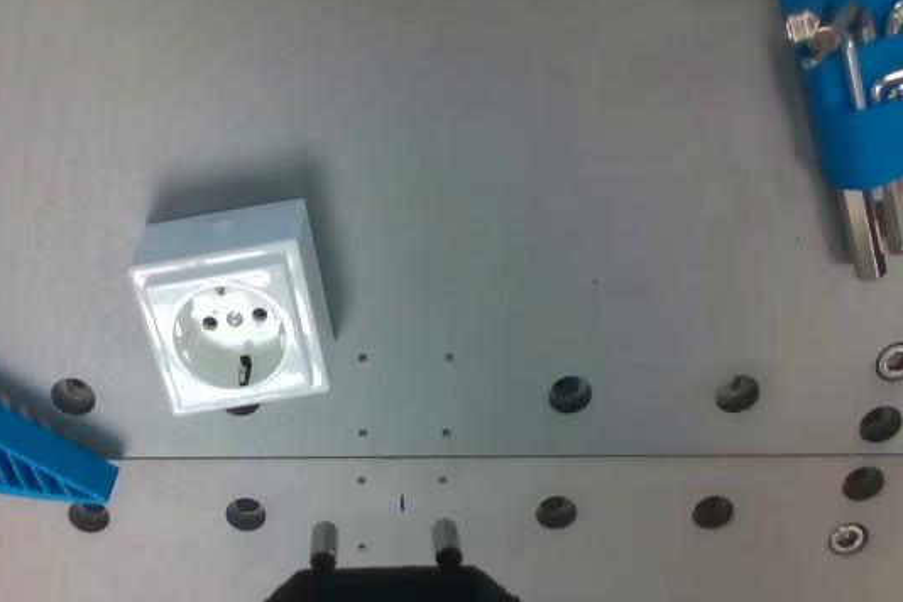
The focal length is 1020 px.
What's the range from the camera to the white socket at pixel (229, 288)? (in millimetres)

368 millimetres

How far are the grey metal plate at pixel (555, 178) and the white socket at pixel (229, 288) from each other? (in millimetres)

132 millimetres

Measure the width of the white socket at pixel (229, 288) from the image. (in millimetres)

67 millimetres

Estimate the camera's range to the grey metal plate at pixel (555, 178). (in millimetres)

391 millimetres

